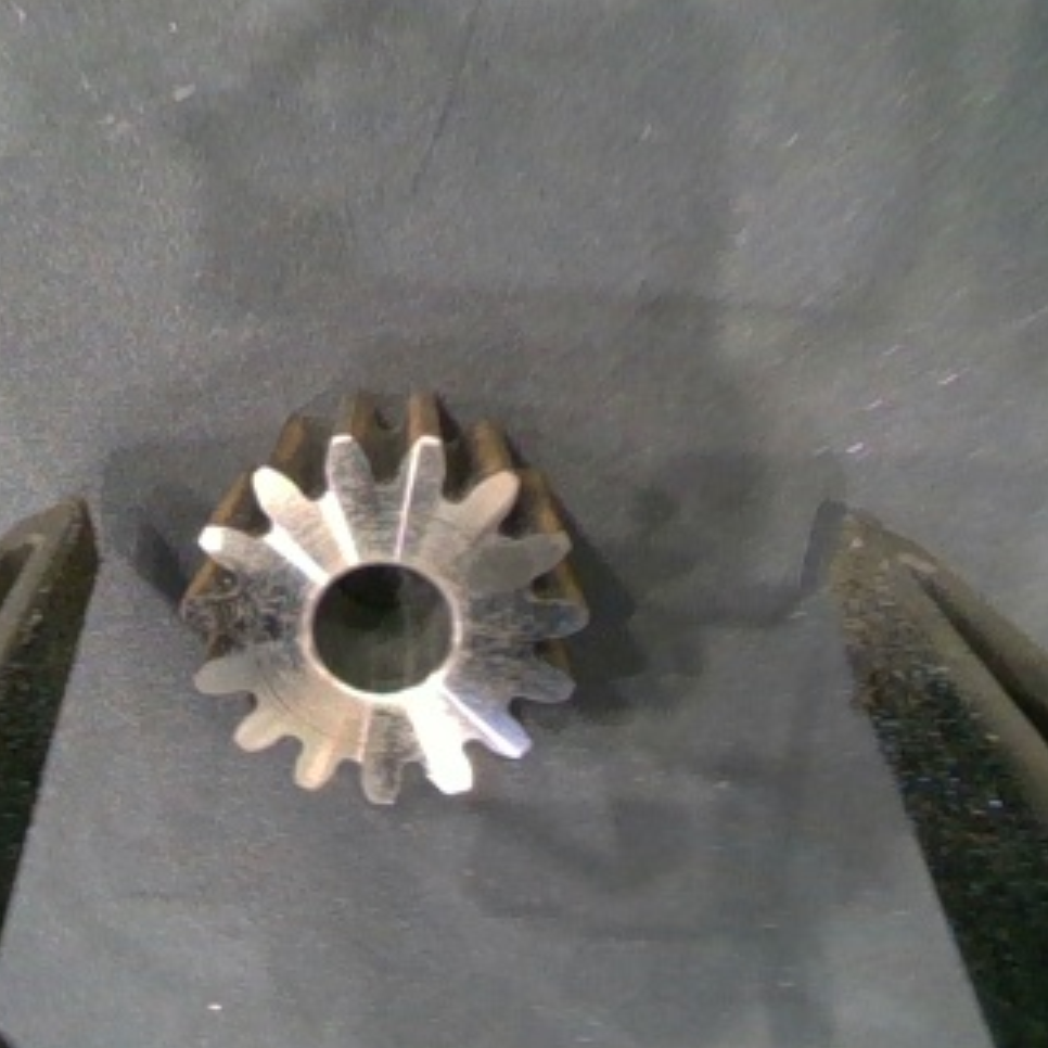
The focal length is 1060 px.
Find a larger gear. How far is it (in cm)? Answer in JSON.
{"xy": [385, 606], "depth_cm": 12.0}
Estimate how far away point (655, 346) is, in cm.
12.5
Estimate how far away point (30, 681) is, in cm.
10.2
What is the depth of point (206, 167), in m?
0.119
